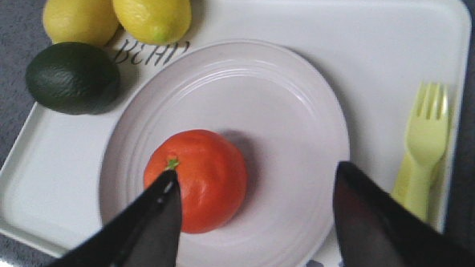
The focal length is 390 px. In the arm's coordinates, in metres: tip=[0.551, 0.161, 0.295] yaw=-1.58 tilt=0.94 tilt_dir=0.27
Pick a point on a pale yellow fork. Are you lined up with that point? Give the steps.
Pale yellow fork: pixel (428, 121)
Going straight down, the gripper lands at: (358, 261)
Offset right in the picture ≈ 0.059 m
Offset up in the picture ≈ 0.080 m
Picture right, in the arm's axes = (cos(yaw), sin(yaw)) = (cos(-1.58), sin(-1.58)) = (-0.009, -1.000)
Picture up, in the arm's axes = (-sin(yaw), cos(yaw)) = (1.000, -0.009)
Move = offset right * picture right + offset up * picture up = 0.059 * (-0.009, -1.000) + 0.080 * (1.000, -0.009) = (0.079, -0.060) m
Target = tip + move = (0.551, 0.161) + (0.079, -0.060) = (0.630, 0.101) m
Length of the move = sqrt(0.079^2 + (-0.060)^2) = 0.099 m
Lined up (within 0.02 m)? 0.099 >= 0.02, so no
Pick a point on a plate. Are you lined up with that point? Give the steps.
Plate: pixel (250, 91)
Going straight down, the gripper lands at: (358, 261)
Offset right in the picture ≈ -0.067 m
Offset up in the picture ≈ 0.133 m
Picture right, in the arm's axes = (cos(yaw), sin(yaw)) = (cos(-1.58), sin(-1.58)) = (-0.009, -1.000)
Picture up, in the arm's axes = (-sin(yaw), cos(yaw)) = (1.000, -0.009)
Move = offset right * picture right + offset up * picture up = -0.067 * (-0.009, -1.000) + 0.133 * (1.000, -0.009) = (0.134, 0.066) m
Target = tip + move = (0.551, 0.161) + (0.134, 0.066) = (0.685, 0.227) m
Length of the move = sqrt(0.134^2 + 0.066^2) = 0.149 m
Lined up (within 0.02 m)? 0.149 >= 0.02, so no
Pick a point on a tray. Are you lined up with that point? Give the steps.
Tray: pixel (377, 41)
Going straight down, the gripper lands at: (358, 261)
Offset right in the picture ≈ 0.039 m
Offset up in the picture ≈ 0.154 m
Picture right, in the arm's axes = (cos(yaw), sin(yaw)) = (cos(-1.58), sin(-1.58)) = (-0.009, -1.000)
Picture up, in the arm's axes = (-sin(yaw), cos(yaw)) = (1.000, -0.009)
Move = offset right * picture right + offset up * picture up = 0.039 * (-0.009, -1.000) + 0.154 * (1.000, -0.009) = (0.154, -0.040) m
Target = tip + move = (0.551, 0.161) + (0.154, -0.040) = (0.705, 0.121) m
Length of the move = sqrt(0.154^2 + (-0.040)^2) = 0.159 m
Lined up (within 0.02 m)? 0.159 >= 0.02, so no
